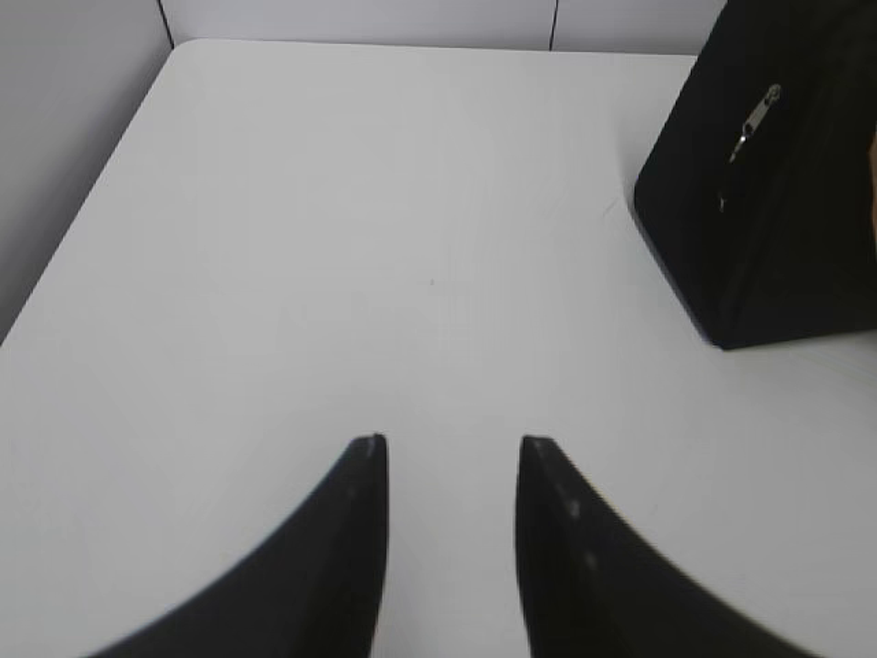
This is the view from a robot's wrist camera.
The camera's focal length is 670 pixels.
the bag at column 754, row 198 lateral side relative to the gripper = Right
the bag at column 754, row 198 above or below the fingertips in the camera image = Above
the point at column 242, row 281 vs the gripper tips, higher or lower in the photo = Higher
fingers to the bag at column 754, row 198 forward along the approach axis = 27.6 cm
